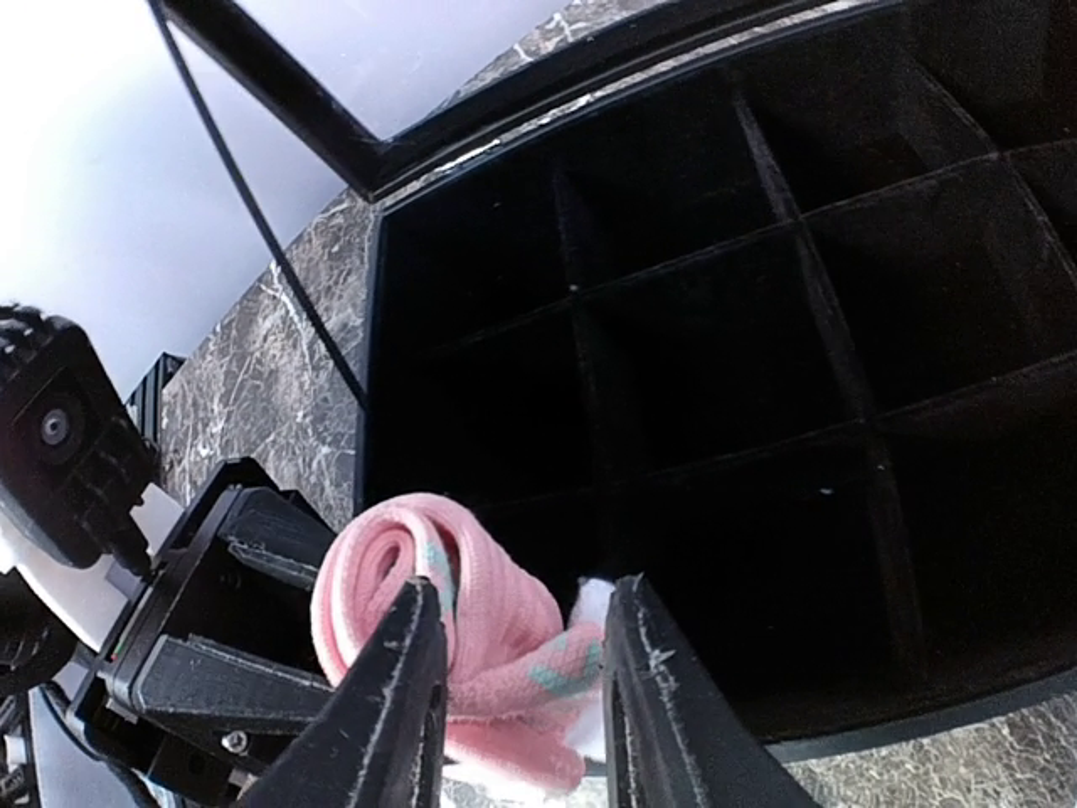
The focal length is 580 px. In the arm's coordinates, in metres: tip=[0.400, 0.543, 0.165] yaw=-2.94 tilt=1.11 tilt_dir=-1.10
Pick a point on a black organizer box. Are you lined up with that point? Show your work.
Black organizer box: at (731, 337)
Going straight down, the gripper lands at: (581, 618)
Error right in the image: about 0.021 m
Error up in the image: about 0.115 m
Image right, in the arm's axes = (cos(yaw), sin(yaw)) = (cos(-2.94), sin(-2.94)) = (-0.980, -0.200)
Image up, in the arm's axes = (-sin(yaw), cos(yaw)) = (0.200, -0.980)
Move = error right * image right + error up * image up = 0.021 * (-0.980, -0.200) + 0.115 * (0.200, -0.980) = (0.002, -0.117) m
Target = tip + move = (0.400, 0.543) + (0.002, -0.117) = (0.402, 0.426) m
Length of the move = sqrt(0.002^2 + (-0.117)^2) = 0.117 m
Lined up (within 0.02 m)? 0.117 >= 0.02, so no
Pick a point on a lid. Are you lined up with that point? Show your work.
Lid: at (376, 164)
Going straight down, the gripper lands at: (581, 618)
Error right in the image: about -0.111 m
Error up in the image: about 0.205 m
Image right, in the arm's axes = (cos(yaw), sin(yaw)) = (cos(-2.94), sin(-2.94)) = (-0.980, -0.200)
Image up, in the arm's axes = (-sin(yaw), cos(yaw)) = (0.200, -0.980)
Move = error right * image right + error up * image up = -0.111 * (-0.980, -0.200) + 0.205 * (0.200, -0.980) = (0.150, -0.179) m
Target = tip + move = (0.400, 0.543) + (0.150, -0.179) = (0.550, 0.364) m
Length of the move = sqrt(0.150^2 + (-0.179)^2) = 0.234 m
Lined up (within 0.02 m)? 0.234 >= 0.02, so no
